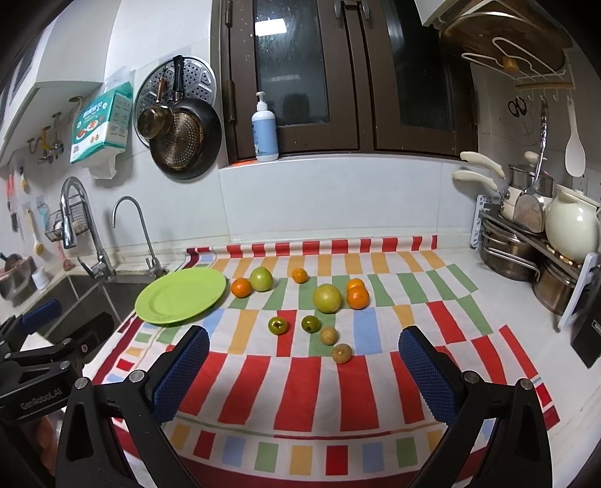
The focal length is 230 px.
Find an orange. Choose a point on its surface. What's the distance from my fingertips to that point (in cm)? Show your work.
Where the fingertips would meet: pixel (305, 322), depth: about 12.9 cm
Orange: pixel (357, 297), depth: about 38.7 cm
Forward = object depth - fingertip depth = 38.7 - 12.9 = 25.8 cm
Right of the fingertips: about 9.2 cm
Down from the fingertips: about 3.0 cm
Total distance = sqrt(forward^2 + right^2 + down^2) = sqrt(25.8^2 + 9.2^2 + 3.0^2) = 27.6 cm
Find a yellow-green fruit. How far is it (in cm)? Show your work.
Location: (326, 295)
Edge pixels: (327, 283), (327, 313)
Span in pixels = 313 - 283 = 30 px
True span: about 5.0 cm
Distance from the camera = focal length * true span / span in pixels = 230 * 5.0 / 30 = 38.3 cm
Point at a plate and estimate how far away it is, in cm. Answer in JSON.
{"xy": [182, 294], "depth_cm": 46.9}
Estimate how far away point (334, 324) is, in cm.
37.0
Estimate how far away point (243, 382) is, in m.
0.274
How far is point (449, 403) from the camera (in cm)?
5.6
